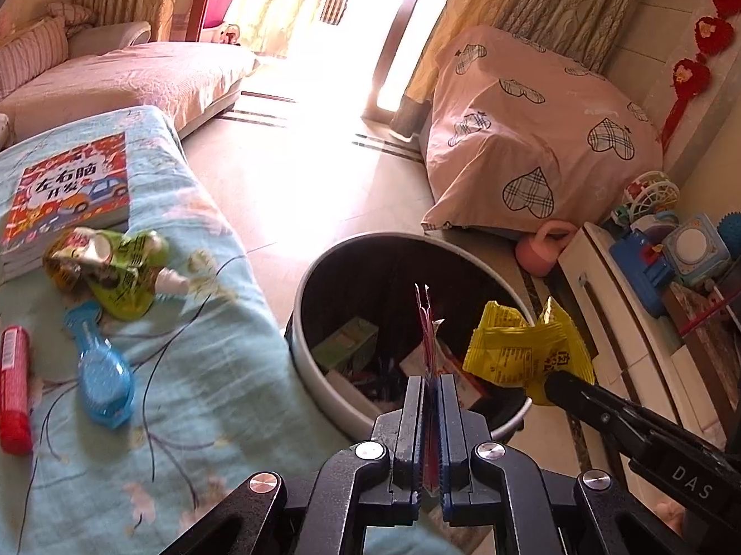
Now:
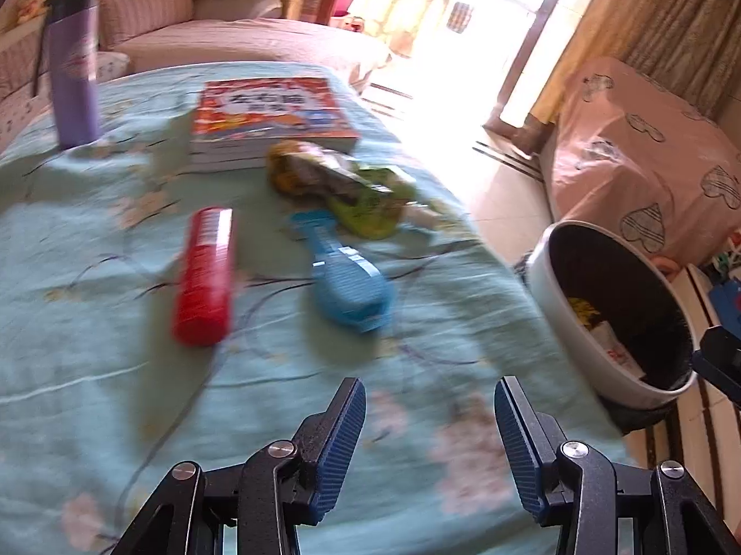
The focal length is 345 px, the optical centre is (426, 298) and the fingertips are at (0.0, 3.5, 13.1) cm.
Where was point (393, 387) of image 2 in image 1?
[143, 477]
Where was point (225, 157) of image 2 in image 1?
[26, 260]
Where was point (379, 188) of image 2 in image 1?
[130, 266]
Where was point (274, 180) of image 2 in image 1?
[53, 279]
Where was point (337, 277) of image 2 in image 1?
[89, 377]
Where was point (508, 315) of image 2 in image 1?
[248, 383]
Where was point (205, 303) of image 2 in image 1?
[8, 426]
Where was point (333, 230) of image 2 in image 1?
[94, 322]
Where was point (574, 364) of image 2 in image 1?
[327, 428]
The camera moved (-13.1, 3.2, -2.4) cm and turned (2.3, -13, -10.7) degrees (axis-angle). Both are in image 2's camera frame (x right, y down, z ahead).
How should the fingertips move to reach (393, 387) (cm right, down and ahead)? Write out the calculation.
Same point in image 1: (143, 477)
Lens distortion: too large to triangulate
Depth by eye: about 18.2 cm
Right of the camera = (x - centre x) * depth / focal length = (393 - 426) * 18.2 / 345 = -1.7 cm
Down from the camera = (y - centre y) * depth / focal length = (387 - 298) * 18.2 / 345 = 4.7 cm
Offset = (right, down, depth) - fingertips = (-1.7, 4.7, 18.2) - (0.0, 3.5, 13.1) = (-1.7, 1.2, 5.1) cm
Between the fingers? no
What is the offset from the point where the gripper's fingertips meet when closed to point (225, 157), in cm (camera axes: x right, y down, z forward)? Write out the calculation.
Same point in image 1: (26, 260)
Lens distortion: too large to triangulate
Depth by eye: about 23.8 cm
Right of the camera: about -17.0 cm
Down from the camera: about -12.0 cm
Offset = (right, down, depth) - fingertips = (-17.0, -12.0, 23.8) - (0.0, 3.5, 13.1) = (-17.0, -15.5, 10.7) cm
Between the fingers? no
